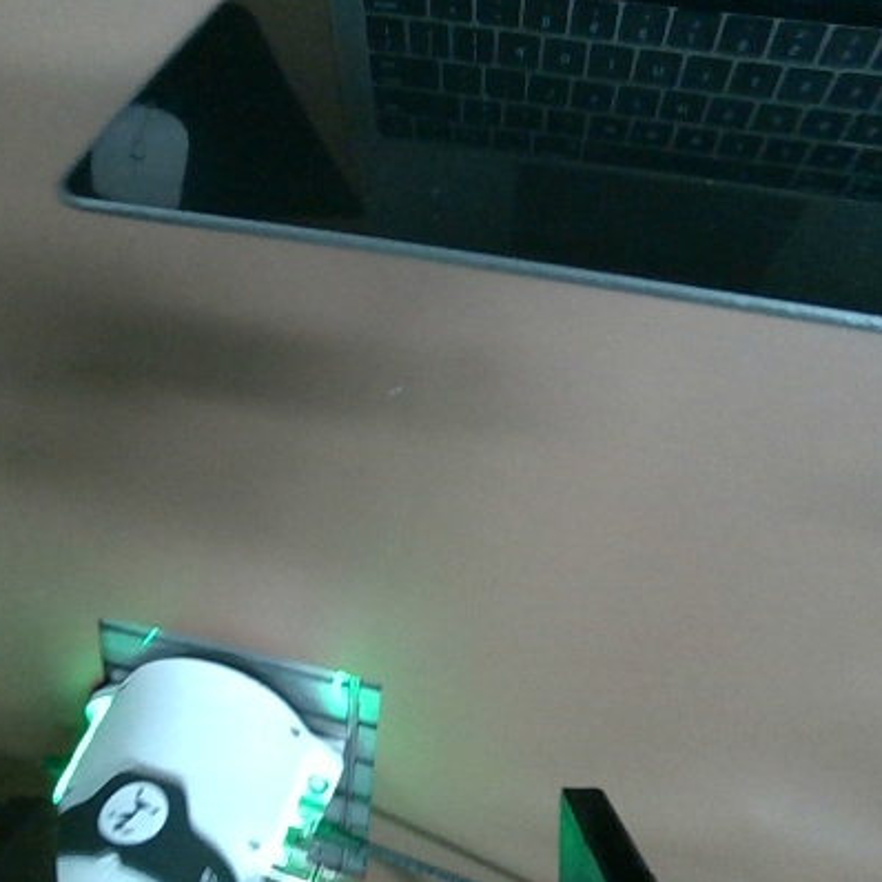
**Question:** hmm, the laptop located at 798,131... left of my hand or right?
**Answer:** Right.

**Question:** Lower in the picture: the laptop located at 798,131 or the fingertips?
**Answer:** The fingertips.

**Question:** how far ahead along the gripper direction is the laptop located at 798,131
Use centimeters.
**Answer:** 17.6cm.

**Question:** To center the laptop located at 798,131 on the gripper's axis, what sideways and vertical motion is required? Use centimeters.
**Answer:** 17.4cm to the right, 18.2cm up.

